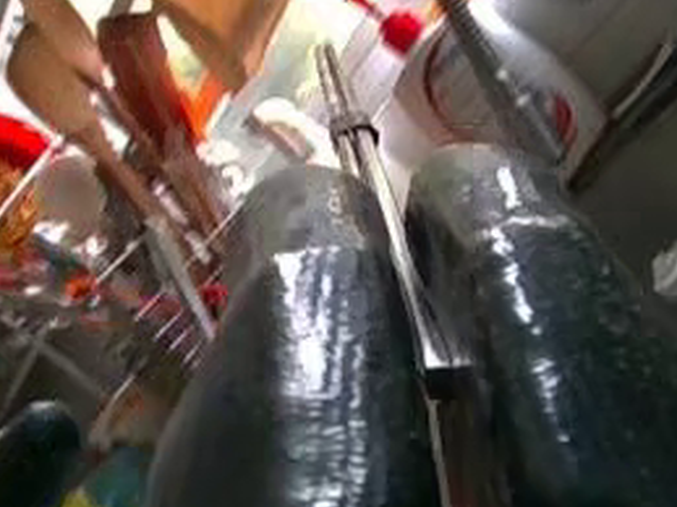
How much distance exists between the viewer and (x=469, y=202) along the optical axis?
8.1 centimetres

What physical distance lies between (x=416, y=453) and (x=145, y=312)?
75.0 centimetres

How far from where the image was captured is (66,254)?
773mm

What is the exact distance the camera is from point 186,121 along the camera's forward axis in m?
0.824

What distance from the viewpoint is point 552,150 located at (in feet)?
1.622

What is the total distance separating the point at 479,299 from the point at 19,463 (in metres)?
0.185

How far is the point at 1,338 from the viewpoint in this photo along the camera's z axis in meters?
0.825

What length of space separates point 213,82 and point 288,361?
0.783 metres

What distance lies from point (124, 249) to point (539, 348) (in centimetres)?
76.1

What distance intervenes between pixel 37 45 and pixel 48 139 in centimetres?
10.6

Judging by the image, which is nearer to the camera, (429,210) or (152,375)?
(429,210)

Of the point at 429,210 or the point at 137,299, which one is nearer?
the point at 429,210

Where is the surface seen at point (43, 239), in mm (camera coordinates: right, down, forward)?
(-223, -11, 772)

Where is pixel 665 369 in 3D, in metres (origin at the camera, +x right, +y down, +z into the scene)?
(0.020, 0.007, 0.064)

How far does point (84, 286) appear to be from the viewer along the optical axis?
0.782m

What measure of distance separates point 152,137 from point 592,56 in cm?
33.9

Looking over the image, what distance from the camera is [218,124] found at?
2.870 feet

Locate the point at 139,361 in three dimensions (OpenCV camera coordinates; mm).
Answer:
(-155, 83, 800)

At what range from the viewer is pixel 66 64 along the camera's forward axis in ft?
2.532

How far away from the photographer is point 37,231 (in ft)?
2.550
